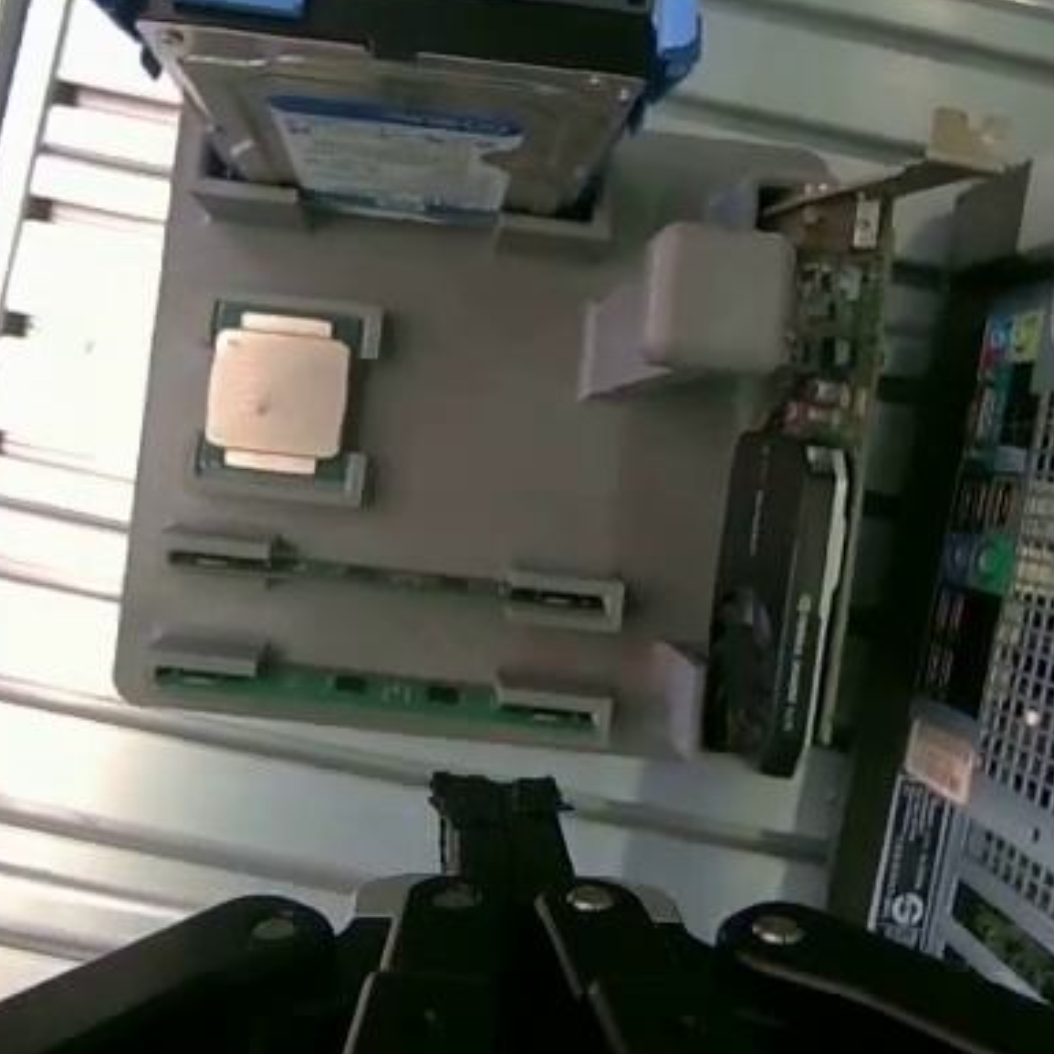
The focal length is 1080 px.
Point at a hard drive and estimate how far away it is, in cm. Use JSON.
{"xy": [376, 75], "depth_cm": 22.0}
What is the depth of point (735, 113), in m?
0.369
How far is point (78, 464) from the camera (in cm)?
36.0
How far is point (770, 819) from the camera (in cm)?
36.0
